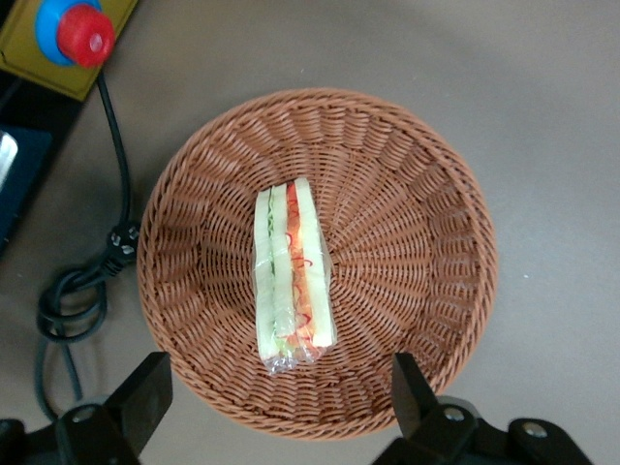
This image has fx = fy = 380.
Are my fingertips within 47cm of the basket at column 408, row 193? Return a boolean. true
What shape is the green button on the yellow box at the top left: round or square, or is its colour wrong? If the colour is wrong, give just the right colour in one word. Red
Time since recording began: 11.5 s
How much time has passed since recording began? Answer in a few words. 11.5 seconds
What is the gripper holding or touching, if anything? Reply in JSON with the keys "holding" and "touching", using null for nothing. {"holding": null, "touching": null}
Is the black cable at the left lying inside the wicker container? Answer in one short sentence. No, the cable is lying outside it.
